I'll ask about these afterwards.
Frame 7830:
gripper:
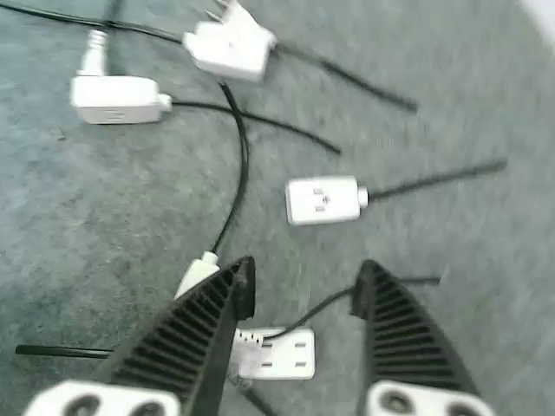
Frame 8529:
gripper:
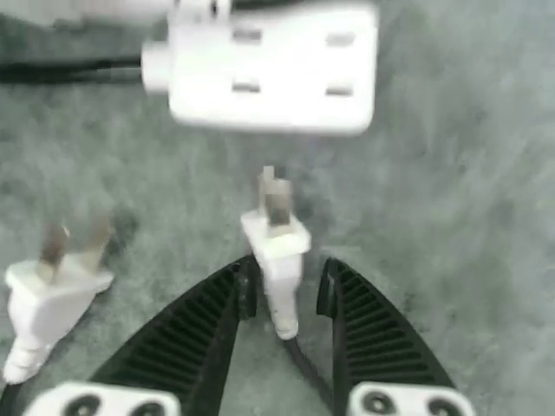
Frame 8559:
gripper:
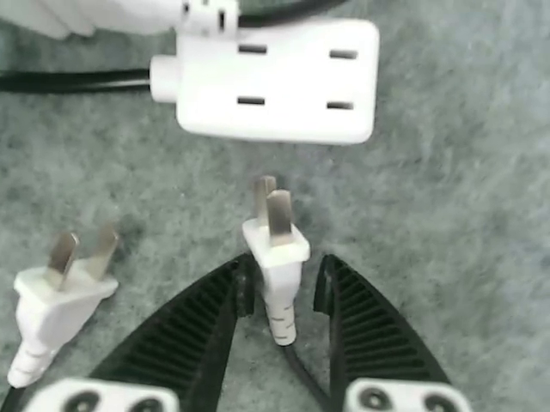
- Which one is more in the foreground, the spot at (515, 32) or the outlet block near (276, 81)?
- the outlet block near (276, 81)
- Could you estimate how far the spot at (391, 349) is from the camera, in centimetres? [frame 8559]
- around 9.0 cm
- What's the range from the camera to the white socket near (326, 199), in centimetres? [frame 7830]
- around 27.0 cm
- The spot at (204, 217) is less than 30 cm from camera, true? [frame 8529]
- yep
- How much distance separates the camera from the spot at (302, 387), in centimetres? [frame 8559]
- around 13.6 cm
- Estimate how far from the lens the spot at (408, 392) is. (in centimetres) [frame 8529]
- around 7.7 cm
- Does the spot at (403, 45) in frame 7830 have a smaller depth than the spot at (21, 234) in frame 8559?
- nope
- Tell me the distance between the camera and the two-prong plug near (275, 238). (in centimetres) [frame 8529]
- around 10.2 cm
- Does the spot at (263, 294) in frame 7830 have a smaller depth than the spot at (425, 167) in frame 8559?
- nope
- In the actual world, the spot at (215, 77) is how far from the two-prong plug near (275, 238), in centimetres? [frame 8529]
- around 4.2 cm
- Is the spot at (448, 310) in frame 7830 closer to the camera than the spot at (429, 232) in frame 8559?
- nope
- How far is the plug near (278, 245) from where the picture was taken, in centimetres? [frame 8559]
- around 10.3 cm
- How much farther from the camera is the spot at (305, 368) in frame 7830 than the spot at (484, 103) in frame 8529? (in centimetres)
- 12.9 cm
